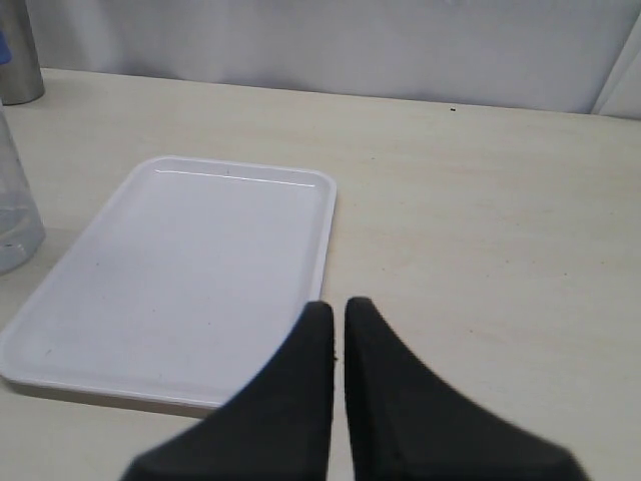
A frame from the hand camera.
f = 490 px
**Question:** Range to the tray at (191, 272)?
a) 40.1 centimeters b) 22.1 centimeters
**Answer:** a

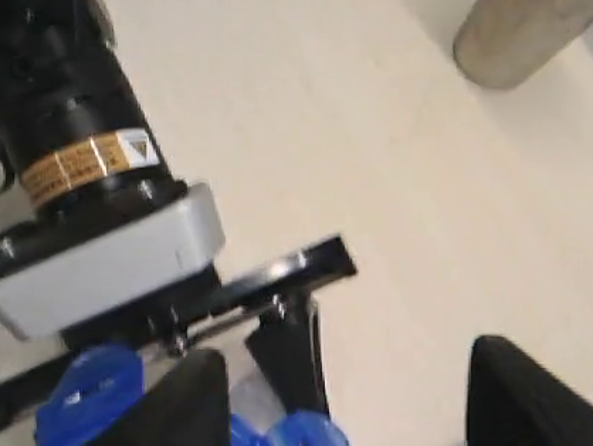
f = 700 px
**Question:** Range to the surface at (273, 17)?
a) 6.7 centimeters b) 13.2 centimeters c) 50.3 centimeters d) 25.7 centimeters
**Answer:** c

